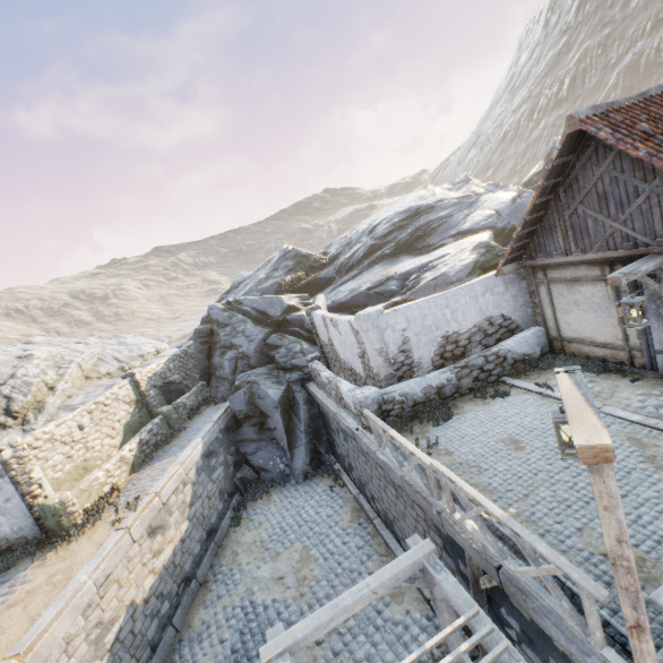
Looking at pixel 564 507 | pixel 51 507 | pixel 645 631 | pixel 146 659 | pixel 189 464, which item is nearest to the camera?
pixel 645 631

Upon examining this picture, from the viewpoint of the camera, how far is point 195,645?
389 inches

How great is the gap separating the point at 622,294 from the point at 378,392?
625 cm

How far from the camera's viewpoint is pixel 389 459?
28.4 ft

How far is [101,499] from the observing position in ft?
40.0

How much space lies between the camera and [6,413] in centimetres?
1667

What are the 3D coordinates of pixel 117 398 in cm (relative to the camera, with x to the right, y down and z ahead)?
(-899, 280, 1539)

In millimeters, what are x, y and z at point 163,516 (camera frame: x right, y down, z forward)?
(-5196, 5717, 11417)

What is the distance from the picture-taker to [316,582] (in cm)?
1039

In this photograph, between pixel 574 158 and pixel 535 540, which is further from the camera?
pixel 574 158

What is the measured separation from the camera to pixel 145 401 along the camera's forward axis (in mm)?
16700

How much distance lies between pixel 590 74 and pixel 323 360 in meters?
98.4

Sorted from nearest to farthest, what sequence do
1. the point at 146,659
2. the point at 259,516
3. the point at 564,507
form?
the point at 564,507
the point at 146,659
the point at 259,516

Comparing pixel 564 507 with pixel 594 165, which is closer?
pixel 564 507

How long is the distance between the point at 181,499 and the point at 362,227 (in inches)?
887

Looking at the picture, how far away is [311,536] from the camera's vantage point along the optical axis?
39.8ft

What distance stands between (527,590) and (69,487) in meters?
13.7

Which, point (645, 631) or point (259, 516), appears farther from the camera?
point (259, 516)

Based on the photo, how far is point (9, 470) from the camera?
10.8 meters

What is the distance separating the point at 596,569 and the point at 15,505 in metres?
14.3

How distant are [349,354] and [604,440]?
33.3ft

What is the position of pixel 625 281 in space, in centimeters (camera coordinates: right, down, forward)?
(537, -93, 652)

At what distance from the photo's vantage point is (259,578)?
11.2m
